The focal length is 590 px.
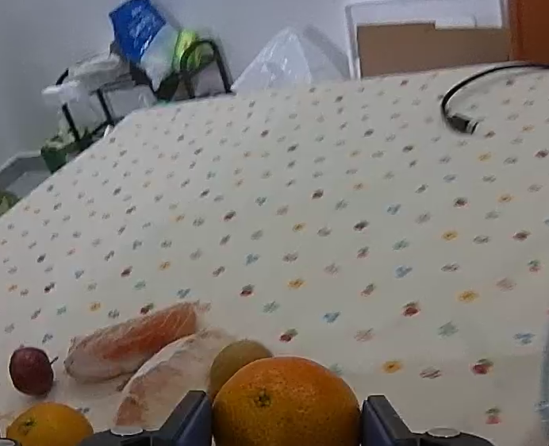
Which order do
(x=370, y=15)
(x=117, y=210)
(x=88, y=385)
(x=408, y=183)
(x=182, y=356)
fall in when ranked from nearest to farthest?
(x=182, y=356), (x=88, y=385), (x=408, y=183), (x=117, y=210), (x=370, y=15)

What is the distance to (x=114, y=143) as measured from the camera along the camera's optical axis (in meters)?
0.557

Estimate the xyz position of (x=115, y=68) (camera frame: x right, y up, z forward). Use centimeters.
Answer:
(-55.8, 54.7, 199.1)

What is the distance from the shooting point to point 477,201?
31.2 cm

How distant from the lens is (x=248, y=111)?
52.7 centimetres

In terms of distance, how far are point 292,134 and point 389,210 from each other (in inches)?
5.85

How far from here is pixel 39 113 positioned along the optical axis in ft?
8.287

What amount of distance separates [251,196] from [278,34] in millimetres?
1403

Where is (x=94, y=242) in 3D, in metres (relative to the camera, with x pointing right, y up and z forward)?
(-0.124, -0.012, 0.396)

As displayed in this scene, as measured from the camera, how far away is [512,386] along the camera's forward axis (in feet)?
0.671

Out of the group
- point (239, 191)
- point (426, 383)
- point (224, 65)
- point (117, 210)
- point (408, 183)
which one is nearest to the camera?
point (426, 383)

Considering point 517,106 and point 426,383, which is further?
point 517,106

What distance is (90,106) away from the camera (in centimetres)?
225.8

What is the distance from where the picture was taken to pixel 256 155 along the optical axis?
0.441 meters

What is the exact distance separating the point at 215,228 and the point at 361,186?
0.093m

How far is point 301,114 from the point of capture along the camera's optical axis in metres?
0.483

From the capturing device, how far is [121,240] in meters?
0.388

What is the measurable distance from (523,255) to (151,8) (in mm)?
1898

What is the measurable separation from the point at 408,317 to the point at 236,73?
72.44 inches

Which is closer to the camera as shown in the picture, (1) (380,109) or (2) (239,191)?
(2) (239,191)

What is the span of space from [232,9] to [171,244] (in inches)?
65.20

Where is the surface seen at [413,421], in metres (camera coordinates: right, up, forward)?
(0.051, -0.072, 0.205)

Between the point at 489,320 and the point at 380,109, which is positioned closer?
the point at 489,320
